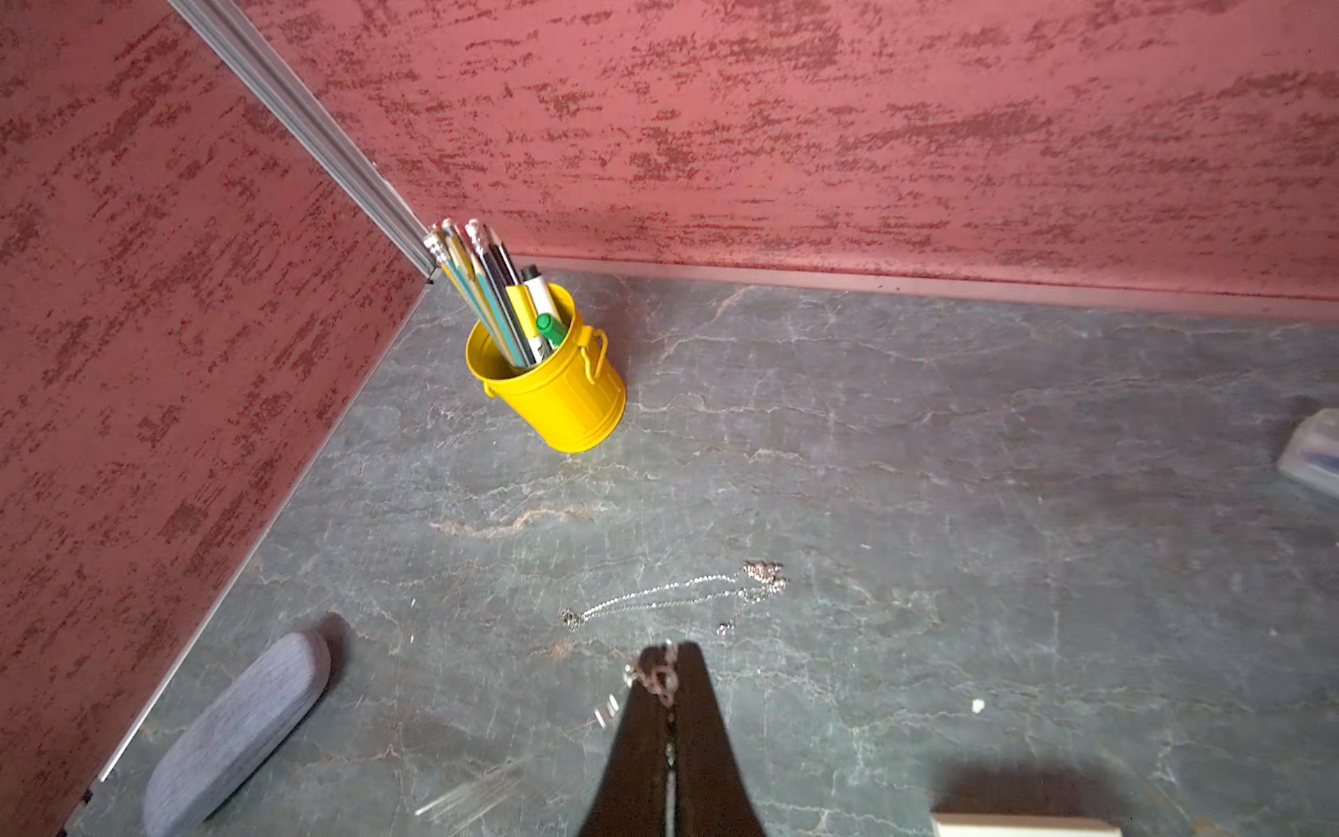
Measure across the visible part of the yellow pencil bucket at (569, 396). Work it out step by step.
Physical span ~ 9.0 cm
Edges: (511, 407), (598, 330)
Apparent span = sqrt((598 - 511)**2 + (407 - 330)**2) = 116 px
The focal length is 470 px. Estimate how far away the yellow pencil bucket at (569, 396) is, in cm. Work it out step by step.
Distance from the camera = focal length * physical span / apparent span = 470 * 9.0 / 116 = 36.5 cm
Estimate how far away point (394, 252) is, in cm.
67.5
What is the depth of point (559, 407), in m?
0.383
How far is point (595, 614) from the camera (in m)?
0.361
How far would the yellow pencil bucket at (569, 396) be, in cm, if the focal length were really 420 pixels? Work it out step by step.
Distance from the camera = focal length * physical span / apparent span = 420 * 9.0 / 116 = 32.6 cm
